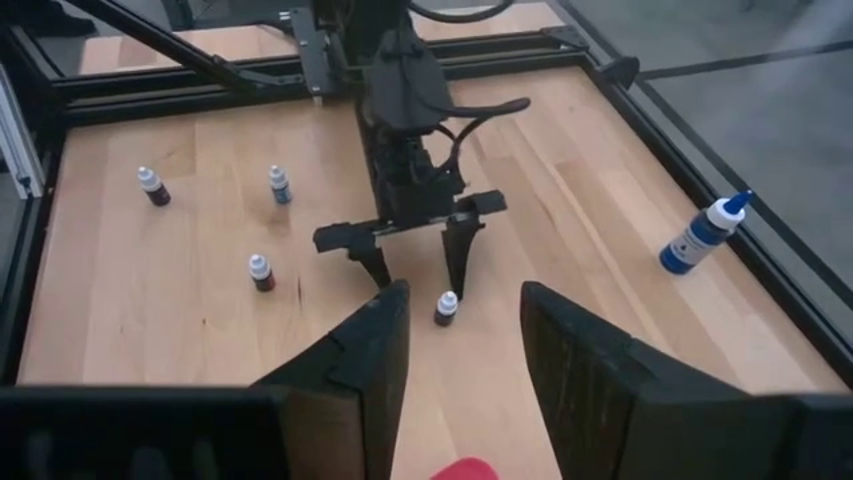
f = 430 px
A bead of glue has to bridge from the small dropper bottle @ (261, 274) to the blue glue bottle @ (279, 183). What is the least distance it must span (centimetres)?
9.5 cm
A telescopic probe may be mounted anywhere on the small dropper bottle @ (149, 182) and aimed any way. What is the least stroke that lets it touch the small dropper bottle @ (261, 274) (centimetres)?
14.8 cm
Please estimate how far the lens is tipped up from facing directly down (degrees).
35°
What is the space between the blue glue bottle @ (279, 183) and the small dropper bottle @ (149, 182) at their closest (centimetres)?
11.1 cm
